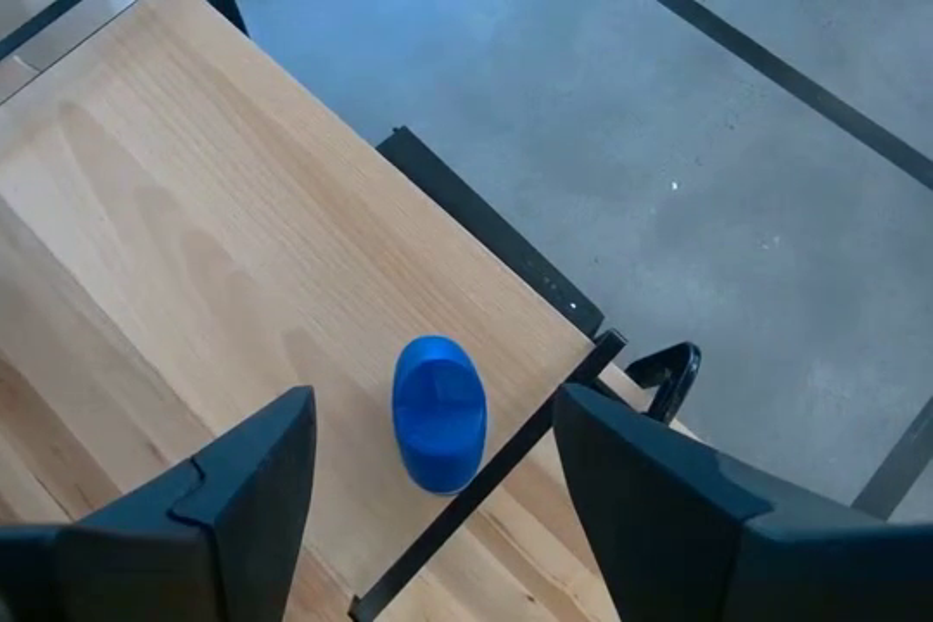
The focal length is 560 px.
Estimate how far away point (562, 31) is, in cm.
159.9
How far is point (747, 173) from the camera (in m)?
1.479
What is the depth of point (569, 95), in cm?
154.3
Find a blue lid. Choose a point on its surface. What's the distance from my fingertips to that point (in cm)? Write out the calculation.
Where the fingertips would meet: at (444, 408), depth ≈ 10.9 cm
Blue lid: at (439, 403), depth ≈ 23.7 cm
Ahead = object depth − fingertip depth = 23.7 − 10.9 = 12.8 cm
Right of the fingertips ≈ 1.0 cm
Down from the fingertips ≈ 2.0 cm
Distance = √(ahead² + right² + down²) = √(12.8² + 1.0² + 2.0²) = 13.0 cm
